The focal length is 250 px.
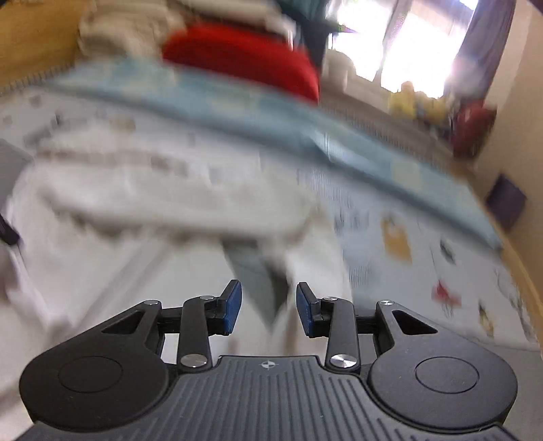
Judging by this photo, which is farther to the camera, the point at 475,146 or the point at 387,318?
the point at 475,146

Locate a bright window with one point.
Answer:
[407,43]

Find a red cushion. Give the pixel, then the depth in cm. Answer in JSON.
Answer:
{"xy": [244, 57], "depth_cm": 67.7}

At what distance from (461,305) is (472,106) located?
1.391m

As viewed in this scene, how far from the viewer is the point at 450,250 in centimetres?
50.3

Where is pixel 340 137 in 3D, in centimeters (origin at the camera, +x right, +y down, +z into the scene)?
(22.5, -28.7, 74.4)

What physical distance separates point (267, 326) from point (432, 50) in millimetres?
2327

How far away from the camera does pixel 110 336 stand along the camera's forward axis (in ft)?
0.198

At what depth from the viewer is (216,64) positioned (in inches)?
27.80

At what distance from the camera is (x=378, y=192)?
599mm

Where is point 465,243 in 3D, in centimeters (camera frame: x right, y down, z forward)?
(55.6, 4.1, 56.4)

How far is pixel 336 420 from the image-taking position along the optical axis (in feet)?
0.126

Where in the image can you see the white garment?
(135, 210)

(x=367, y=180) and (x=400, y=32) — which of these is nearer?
(x=367, y=180)

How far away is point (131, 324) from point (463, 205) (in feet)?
3.283

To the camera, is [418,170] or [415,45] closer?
[418,170]

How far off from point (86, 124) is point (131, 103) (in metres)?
0.179

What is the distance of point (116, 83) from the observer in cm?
67.4

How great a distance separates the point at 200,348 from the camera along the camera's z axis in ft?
0.207

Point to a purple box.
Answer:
(506, 200)

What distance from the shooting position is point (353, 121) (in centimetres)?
116.8
